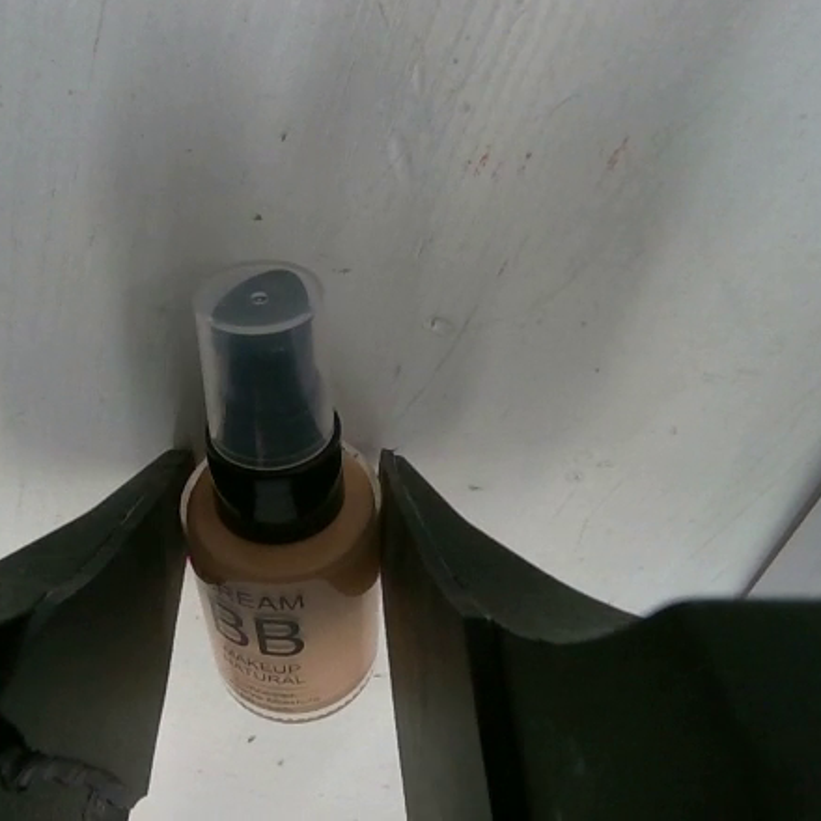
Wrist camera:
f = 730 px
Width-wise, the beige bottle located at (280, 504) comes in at 3.4 cm.
